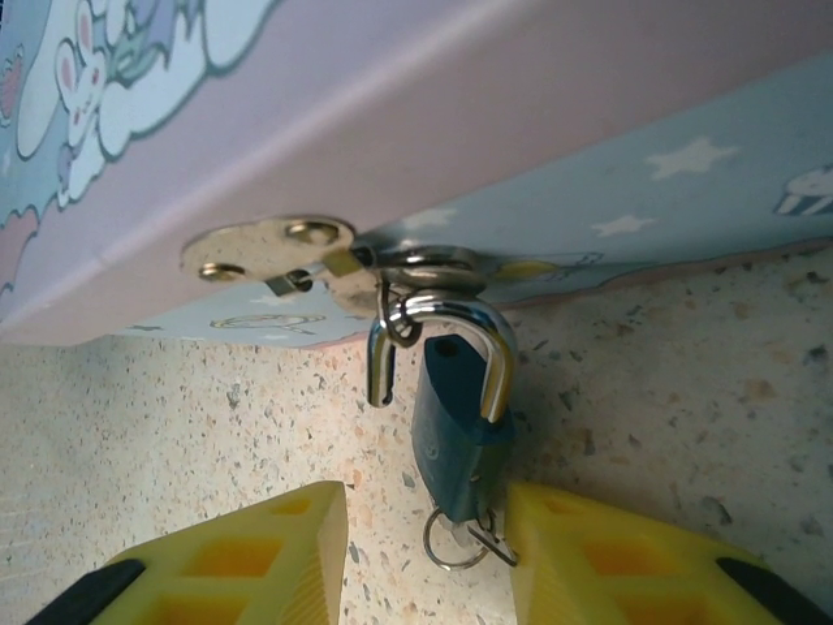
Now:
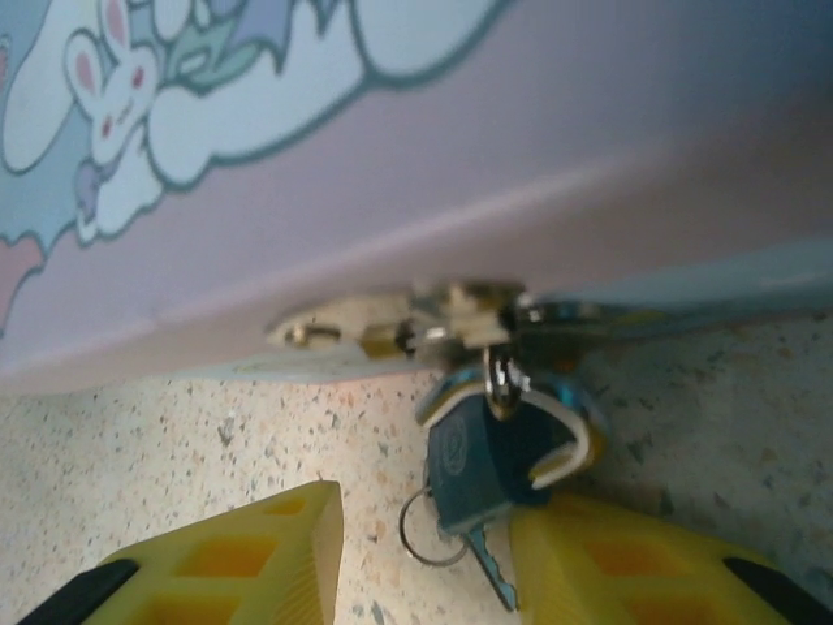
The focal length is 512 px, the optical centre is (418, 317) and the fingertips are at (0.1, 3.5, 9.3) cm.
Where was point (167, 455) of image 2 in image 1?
[186, 419]
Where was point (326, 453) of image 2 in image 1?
[314, 411]
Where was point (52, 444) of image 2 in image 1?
[93, 414]
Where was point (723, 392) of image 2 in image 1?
[638, 342]
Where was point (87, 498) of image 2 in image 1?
[122, 460]
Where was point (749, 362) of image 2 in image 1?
[661, 314]
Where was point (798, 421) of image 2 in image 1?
[699, 365]
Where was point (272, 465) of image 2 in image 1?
[270, 424]
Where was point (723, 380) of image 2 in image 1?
[639, 332]
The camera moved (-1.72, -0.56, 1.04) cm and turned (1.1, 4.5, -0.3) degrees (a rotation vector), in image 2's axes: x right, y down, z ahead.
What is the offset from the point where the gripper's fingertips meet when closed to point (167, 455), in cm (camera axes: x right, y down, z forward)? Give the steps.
In image 1: (186, 419)
Lens distortion: small
Corrected for the turn = (186, 419) rotated by (-1.1, -4.5, 0.3) degrees = (134, 432)
Disparity in x = 134 - 167 = -33 px
Pixels from centre = 134 - 418 = -284 px
Depth = (focal length * move right - pixels from centre * move ahead) / disparity = (512 * (-1.72) - (-284) * 1.04) / (-33) = (-880.64 - (-295.36)) / (-33) = -585.28 / (-33) = 17.7 cm
Right of the camera = (x - centre x) * depth / focal length = (167 - 418) * 17.7 / 512 = -8.7 cm
Down from the camera = (y - centre y) * depth / focal length = (455 - 317) * 17.7 / 512 = 4.8 cm
From the fingertips = (right, down, depth) - fingertips = (-8.7, 4.8, 17.7) - (0.1, 3.5, 9.3) = (-8.8, 1.3, 8.4) cm
Would closing now pinch that exact spot? no
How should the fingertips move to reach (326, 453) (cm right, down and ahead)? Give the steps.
In image 1: (314, 411)
Lens distortion: small
Corrected for the turn = (314, 411) rotated by (-1.1, -4.5, 0.3) degrees = (270, 422)
Disparity in x = 270 - 326 = -56 px
Pixels from centre = 270 - 418 = -148 px
Depth = (focal length * move right - pixels from centre * move ahead) / disparity = (512 * (-1.72) - (-148) * 1.04) / (-56) = (-880.64 - (-153.92)) / (-56) = -726.72 / (-56) = 13.0 cm
Right of the camera = (x - centre x) * depth / focal length = (326 - 418) * 13.0 / 512 = -2.3 cm
Down from the camera = (y - centre y) * depth / focal length = (453 - 317) * 13.0 / 512 = 3.5 cm
From the fingertips = (right, down, depth) - fingertips = (-2.3, 3.5, 13.0) - (0.1, 3.5, 9.3) = (-2.4, 0.0, 3.7) cm
Would closing now pinch that exact spot? no
